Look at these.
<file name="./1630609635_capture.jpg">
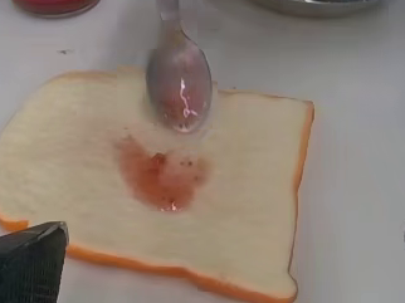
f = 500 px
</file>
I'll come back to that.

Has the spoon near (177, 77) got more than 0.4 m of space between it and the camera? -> no
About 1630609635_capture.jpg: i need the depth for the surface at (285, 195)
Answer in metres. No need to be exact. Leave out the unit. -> 0.22
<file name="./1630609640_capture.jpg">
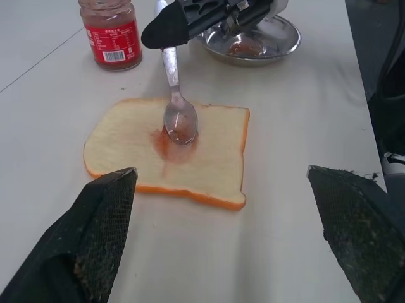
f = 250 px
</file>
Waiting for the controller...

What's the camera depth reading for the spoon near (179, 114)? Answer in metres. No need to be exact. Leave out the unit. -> 0.22
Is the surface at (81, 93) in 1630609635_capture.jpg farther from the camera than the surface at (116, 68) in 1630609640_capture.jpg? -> no
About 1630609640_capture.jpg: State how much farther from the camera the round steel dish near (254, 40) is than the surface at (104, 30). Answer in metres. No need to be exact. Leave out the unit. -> 0.09
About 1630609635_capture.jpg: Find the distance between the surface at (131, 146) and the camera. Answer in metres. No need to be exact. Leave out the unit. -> 0.23
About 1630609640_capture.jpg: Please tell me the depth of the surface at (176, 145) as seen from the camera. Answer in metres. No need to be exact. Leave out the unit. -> 0.22
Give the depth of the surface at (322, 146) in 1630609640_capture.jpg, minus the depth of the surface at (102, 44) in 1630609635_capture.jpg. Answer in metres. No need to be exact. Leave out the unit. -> -0.06
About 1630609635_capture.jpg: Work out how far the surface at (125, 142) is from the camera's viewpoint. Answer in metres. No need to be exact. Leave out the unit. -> 0.23
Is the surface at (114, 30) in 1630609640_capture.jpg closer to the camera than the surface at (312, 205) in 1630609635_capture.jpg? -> no
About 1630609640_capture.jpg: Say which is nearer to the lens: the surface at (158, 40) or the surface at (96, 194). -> surface at (96, 194)
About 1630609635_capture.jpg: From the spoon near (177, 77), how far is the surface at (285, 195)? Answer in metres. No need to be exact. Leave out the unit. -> 0.07
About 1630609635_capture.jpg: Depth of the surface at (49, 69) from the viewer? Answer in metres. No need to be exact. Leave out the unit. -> 0.29
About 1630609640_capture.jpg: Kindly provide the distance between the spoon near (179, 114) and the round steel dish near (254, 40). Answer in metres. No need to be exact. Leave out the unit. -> 0.21
